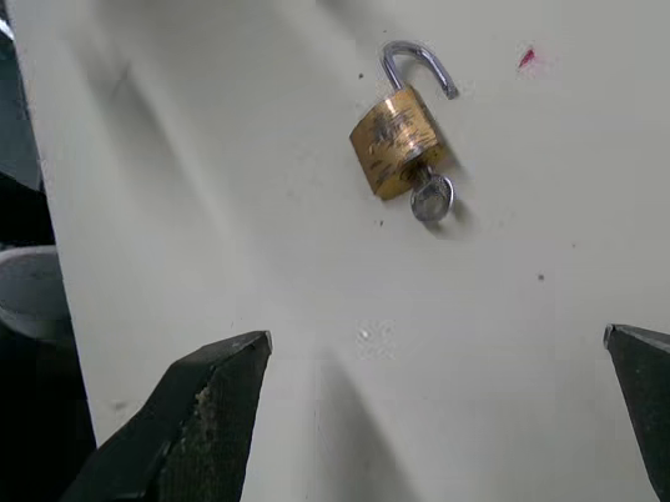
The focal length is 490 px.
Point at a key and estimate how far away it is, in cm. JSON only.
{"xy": [431, 197], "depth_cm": 13.6}
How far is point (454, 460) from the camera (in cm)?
11.5
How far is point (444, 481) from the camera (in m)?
0.114
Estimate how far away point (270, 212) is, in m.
0.157
